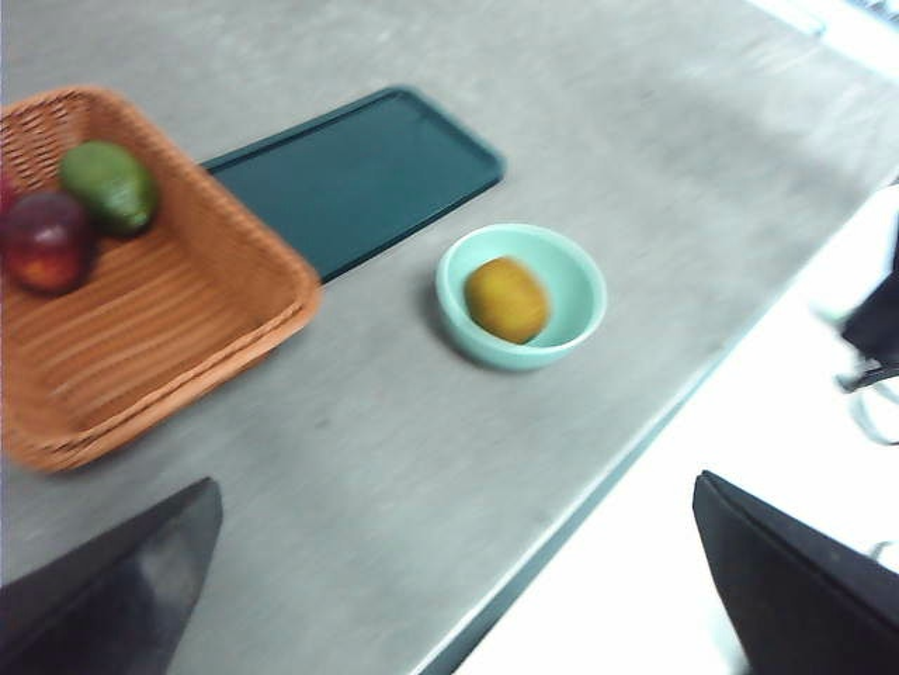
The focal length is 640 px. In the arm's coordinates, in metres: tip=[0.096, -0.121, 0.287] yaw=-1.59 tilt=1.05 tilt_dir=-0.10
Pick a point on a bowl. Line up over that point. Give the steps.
Bowl: pixel (566, 255)
Where the gripper would land: below the image
Error right in the image ≈ 0.111 m
Error up in the image ≈ 0.309 m
Image right, in the arm's axes = (cos(yaw), sin(yaw)) = (cos(-1.59), sin(-1.59)) = (-0.019, -1.000)
Image up, in the arm's axes = (-sin(yaw), cos(yaw)) = (1.000, -0.019)
Move = error right * image right + error up * image up = 0.111 * (-0.019, -1.000) + 0.309 * (1.000, -0.019) = (0.307, -0.117) m
Goal = tip + move = (0.096, -0.121) + (0.307, -0.117) = (0.403, -0.238) m
Distance to move = sqrt(0.307^2 + (-0.117)^2) = 0.329 m
Lined up already (within 0.02 m)? 0.329 >= 0.02, so no
